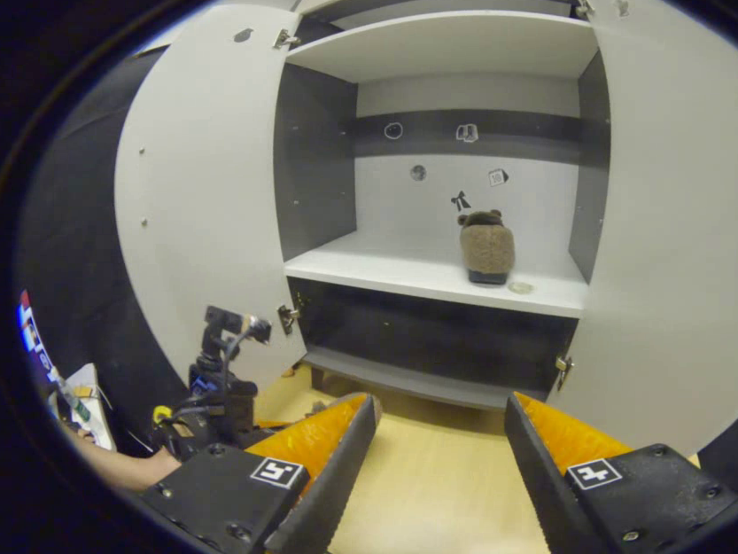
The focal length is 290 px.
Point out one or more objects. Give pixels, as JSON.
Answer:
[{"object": "forearm", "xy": [128, 471]}]

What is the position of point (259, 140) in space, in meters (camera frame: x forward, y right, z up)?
(0.388, -0.194, 0.247)

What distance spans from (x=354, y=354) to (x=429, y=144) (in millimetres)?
505

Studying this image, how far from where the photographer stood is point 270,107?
15.01 inches

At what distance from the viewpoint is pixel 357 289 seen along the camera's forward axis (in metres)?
0.673

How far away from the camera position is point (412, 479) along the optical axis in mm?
335

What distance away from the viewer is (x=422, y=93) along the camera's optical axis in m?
0.502

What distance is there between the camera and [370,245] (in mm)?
576

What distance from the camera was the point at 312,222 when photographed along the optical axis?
0.548m

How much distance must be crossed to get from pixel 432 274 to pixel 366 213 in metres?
0.318

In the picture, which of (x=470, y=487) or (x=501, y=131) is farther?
(x=501, y=131)

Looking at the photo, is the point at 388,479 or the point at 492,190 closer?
the point at 388,479

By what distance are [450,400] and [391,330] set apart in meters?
0.222

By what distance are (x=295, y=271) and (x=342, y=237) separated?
203 mm

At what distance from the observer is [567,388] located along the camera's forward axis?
0.269 meters

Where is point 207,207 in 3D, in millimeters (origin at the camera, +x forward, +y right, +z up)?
(341, -234, 109)

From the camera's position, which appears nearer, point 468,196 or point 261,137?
point 261,137

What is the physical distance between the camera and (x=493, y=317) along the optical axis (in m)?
0.554
